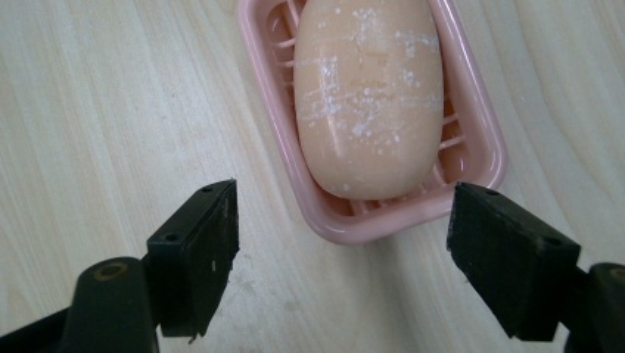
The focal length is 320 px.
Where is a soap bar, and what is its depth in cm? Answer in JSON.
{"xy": [367, 66], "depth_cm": 11.6}
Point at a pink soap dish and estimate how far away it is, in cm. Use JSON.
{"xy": [350, 222], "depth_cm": 12.7}
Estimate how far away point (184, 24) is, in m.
0.170
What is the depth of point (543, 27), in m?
0.153
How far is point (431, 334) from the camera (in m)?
0.155
